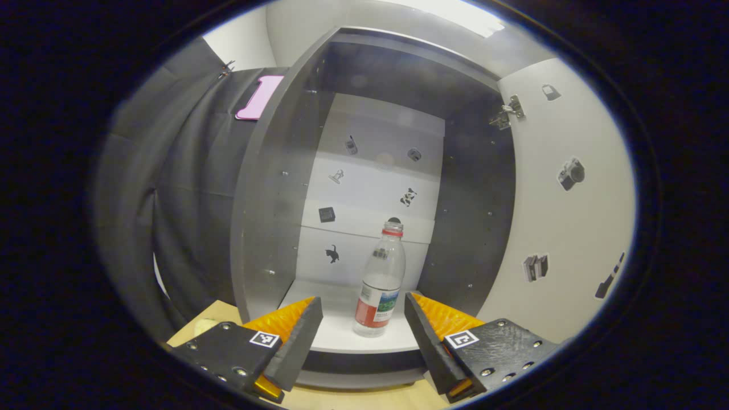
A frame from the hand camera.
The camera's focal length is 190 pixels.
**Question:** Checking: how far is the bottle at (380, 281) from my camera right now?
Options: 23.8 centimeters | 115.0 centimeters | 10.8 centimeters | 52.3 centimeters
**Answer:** 23.8 centimeters

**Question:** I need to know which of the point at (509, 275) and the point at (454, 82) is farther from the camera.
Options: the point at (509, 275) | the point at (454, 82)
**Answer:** the point at (454, 82)

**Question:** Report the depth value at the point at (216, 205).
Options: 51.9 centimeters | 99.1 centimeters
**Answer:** 51.9 centimeters

